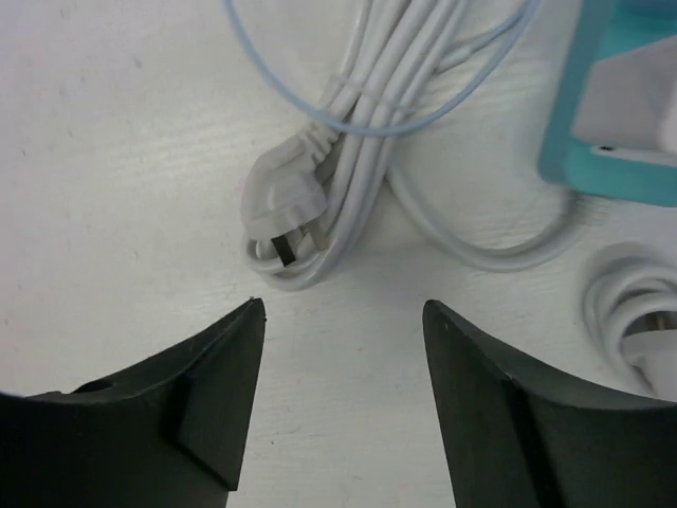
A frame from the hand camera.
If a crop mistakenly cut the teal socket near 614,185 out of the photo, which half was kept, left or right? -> left
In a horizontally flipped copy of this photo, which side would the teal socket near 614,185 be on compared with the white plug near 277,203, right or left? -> left
